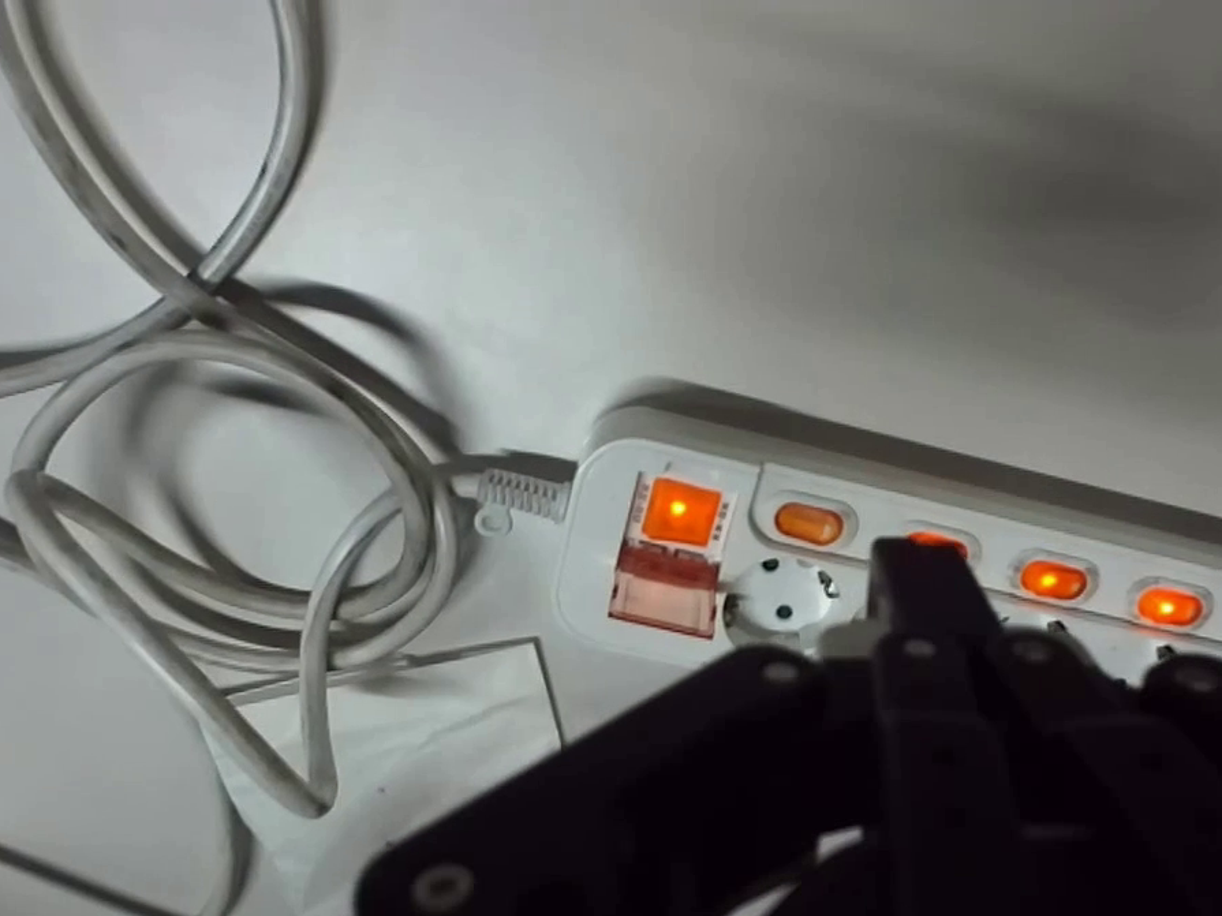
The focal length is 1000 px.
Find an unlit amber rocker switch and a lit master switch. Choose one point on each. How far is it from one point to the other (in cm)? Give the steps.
Unlit amber rocker switch: at (808, 523), depth: about 31.7 cm
Lit master switch: at (681, 511), depth: about 31.3 cm
Gap in the image plane: about 4.0 cm
Depth gap = 31.7 - 31.3 = 0.4 cm
Distance = sqrt(gap in the image plane^2 + depth gap^2) = sqrt(4.0^2 + 0.4^2) = 4.0 cm
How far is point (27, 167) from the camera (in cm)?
30.3
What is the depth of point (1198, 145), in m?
0.317
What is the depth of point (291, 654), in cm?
35.4
